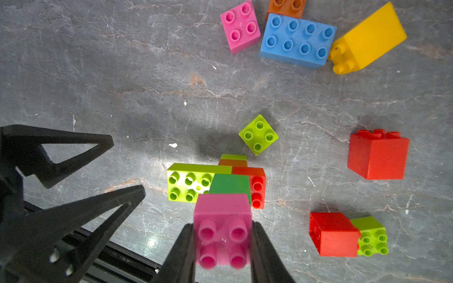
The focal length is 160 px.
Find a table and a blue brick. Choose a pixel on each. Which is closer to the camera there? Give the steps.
Table: at (98, 61), depth: about 19.9 cm
Blue brick: at (296, 39), depth: about 15.1 cm
Depths: 15.1 < 19.9
Answer: blue brick
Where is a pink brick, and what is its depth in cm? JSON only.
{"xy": [221, 208], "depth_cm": 8.7}
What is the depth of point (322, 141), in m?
0.186
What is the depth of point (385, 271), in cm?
21.1
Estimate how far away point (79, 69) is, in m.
0.204
